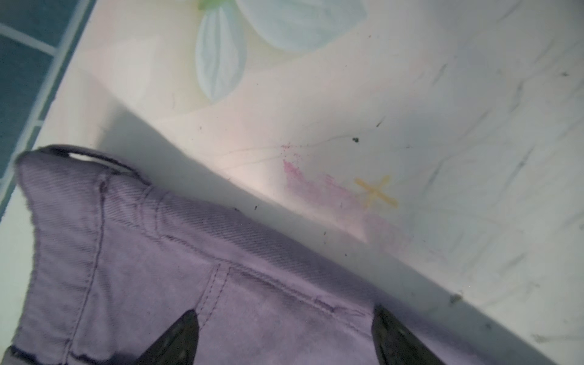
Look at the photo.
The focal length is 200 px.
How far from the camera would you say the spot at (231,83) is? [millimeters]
109

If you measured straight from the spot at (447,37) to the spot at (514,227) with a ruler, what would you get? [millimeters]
87

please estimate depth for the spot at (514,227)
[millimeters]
95

